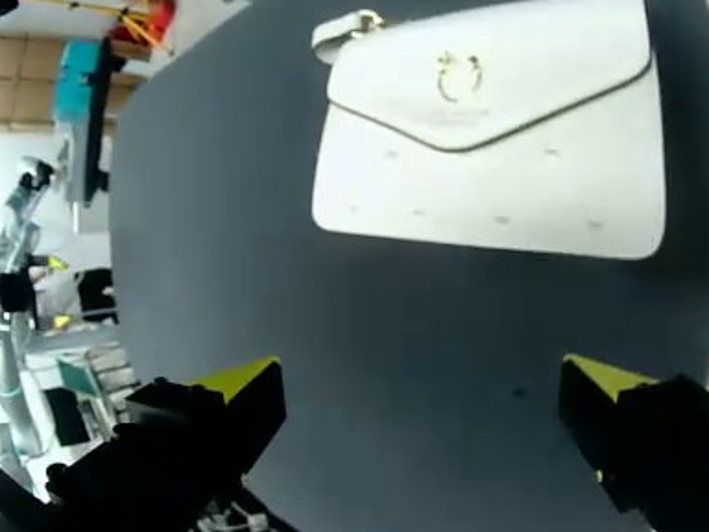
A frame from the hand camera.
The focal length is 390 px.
The direct distance between the spot at pixel (521, 50) and the bag at (490, 126) works out to 4.1 centimetres.
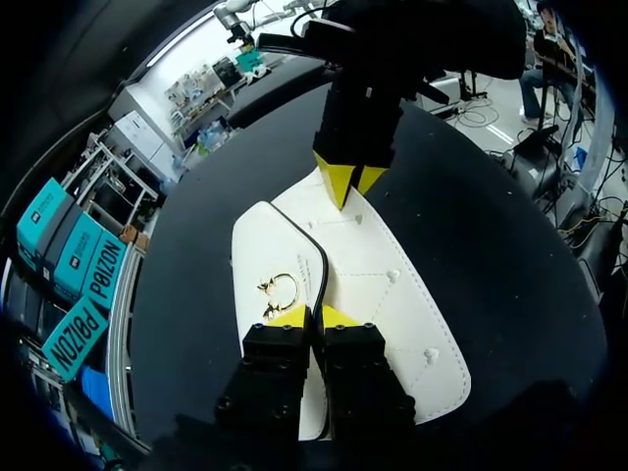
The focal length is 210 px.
The direct distance between the spot at pixel (299, 82) and the spot at pixel (153, 303) works out to 97.1 centimetres.
